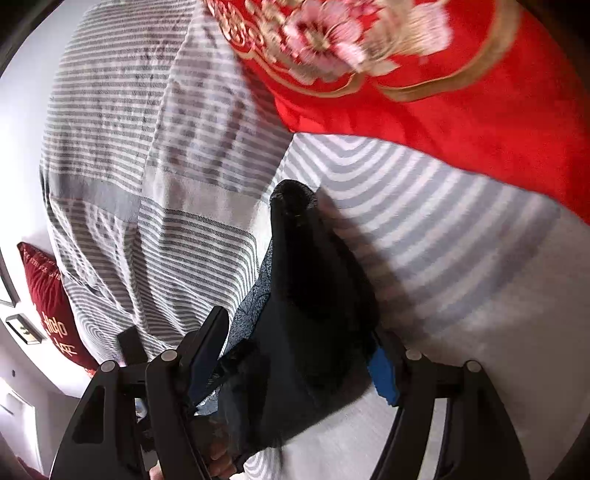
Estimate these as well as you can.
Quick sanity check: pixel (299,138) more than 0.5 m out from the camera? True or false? False.
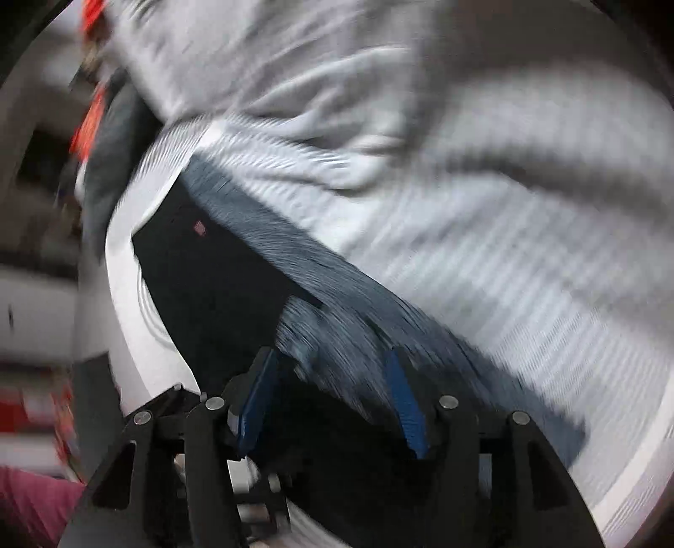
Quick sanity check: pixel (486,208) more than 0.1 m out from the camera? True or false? True.
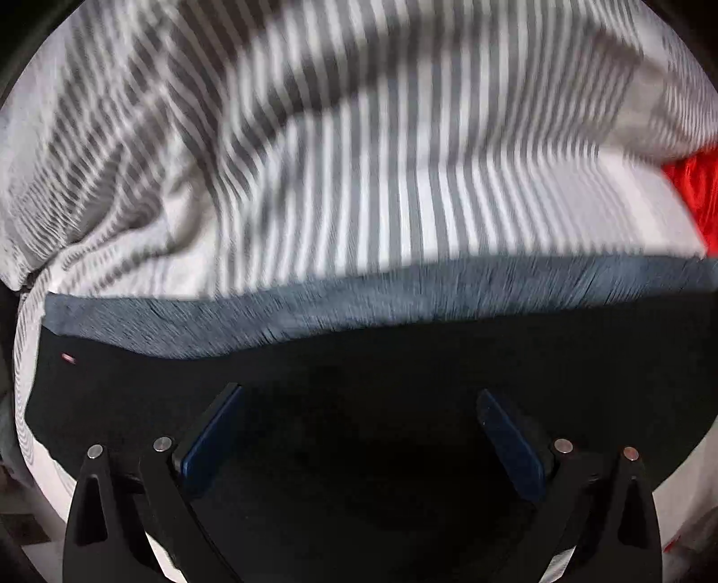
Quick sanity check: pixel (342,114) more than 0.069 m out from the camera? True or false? True.
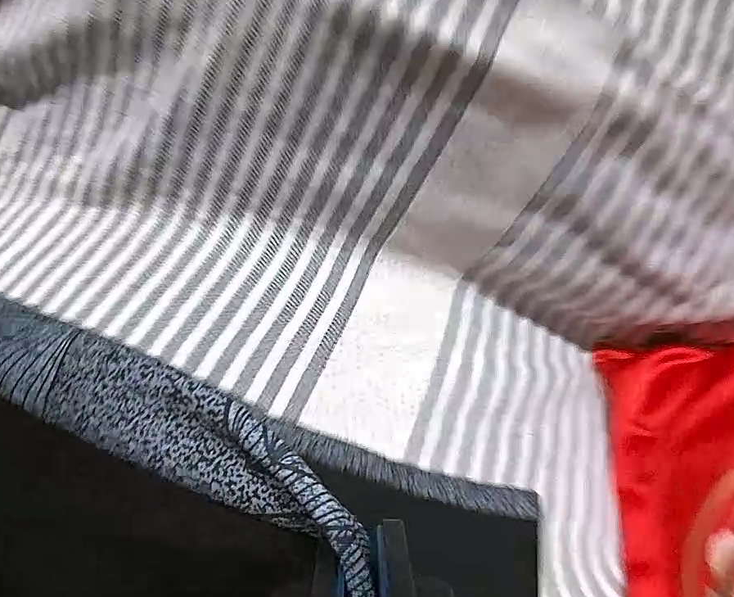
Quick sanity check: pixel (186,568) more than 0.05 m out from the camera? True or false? True.
